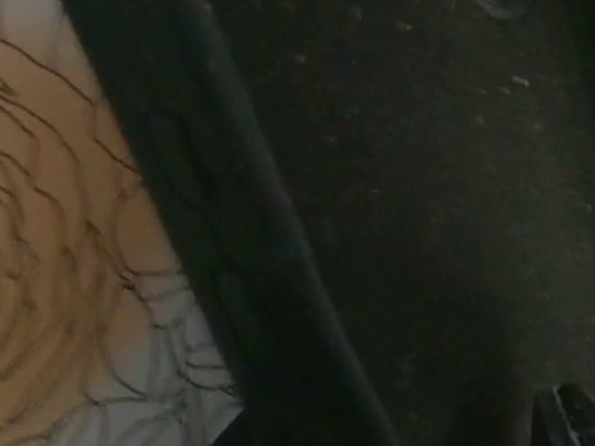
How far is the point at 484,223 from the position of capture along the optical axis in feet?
0.35

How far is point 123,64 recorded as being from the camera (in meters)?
0.07

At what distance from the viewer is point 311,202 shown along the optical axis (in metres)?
0.09

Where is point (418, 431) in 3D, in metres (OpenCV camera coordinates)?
(0.015, 0.025, 0.100)

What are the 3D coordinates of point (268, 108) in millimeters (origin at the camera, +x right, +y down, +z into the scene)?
(-3, -12, 85)

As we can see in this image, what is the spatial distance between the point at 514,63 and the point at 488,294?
0.103 ft

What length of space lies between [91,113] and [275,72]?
19 mm

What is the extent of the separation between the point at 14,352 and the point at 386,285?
0.130 feet

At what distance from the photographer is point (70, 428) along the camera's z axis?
89mm

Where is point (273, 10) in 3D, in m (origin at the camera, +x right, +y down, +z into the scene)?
(-0.002, -0.022, 0.084)

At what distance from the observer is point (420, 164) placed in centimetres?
9.8

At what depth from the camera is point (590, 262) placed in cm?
12.2

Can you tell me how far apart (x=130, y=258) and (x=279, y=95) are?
2.3 centimetres

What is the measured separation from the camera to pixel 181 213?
78 mm

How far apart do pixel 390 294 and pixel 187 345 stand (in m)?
0.02

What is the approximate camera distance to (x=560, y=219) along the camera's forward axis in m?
0.12

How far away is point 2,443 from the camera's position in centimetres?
8.6
